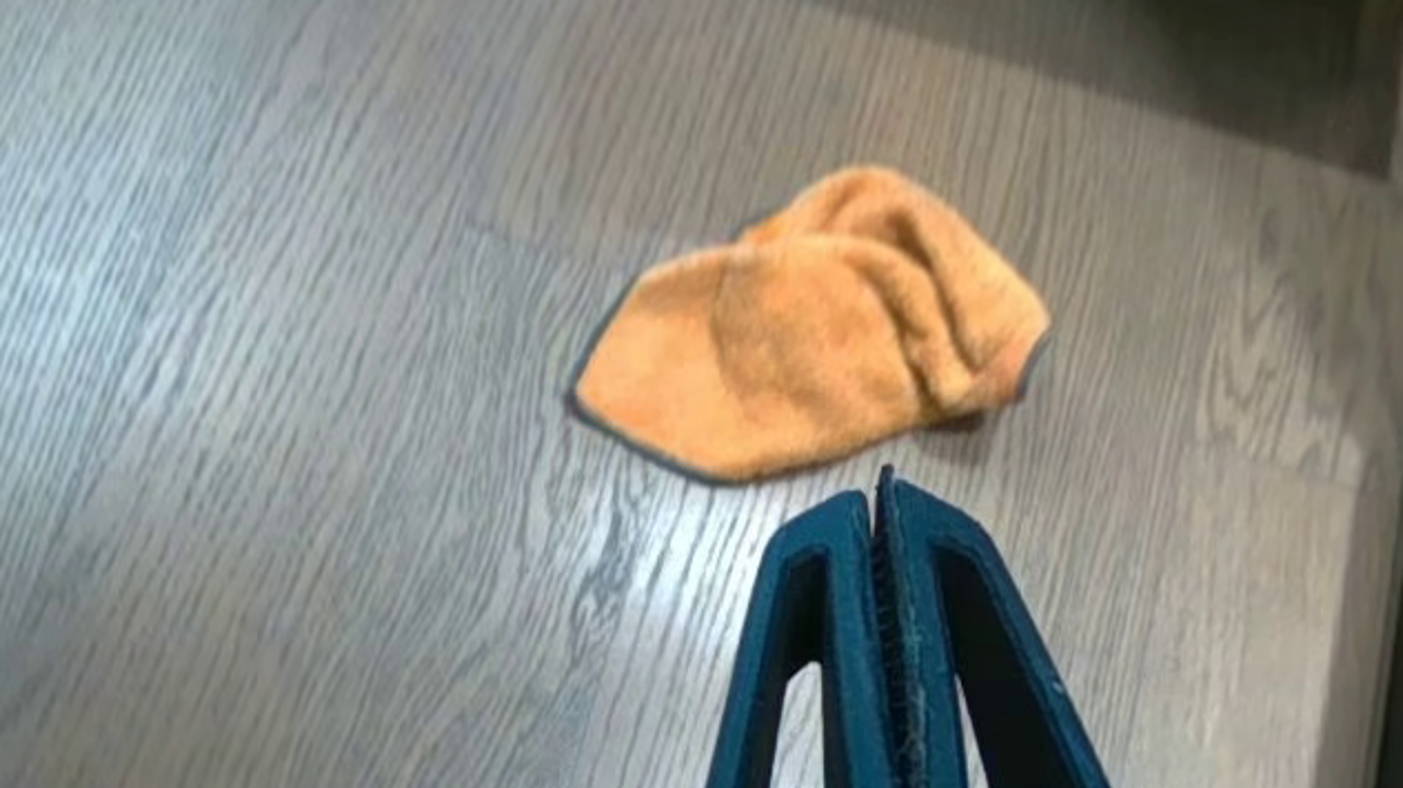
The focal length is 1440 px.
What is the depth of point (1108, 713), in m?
0.69
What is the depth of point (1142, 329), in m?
0.75
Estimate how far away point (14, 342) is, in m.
0.66
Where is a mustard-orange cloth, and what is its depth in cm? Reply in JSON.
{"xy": [838, 331], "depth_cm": 69.0}
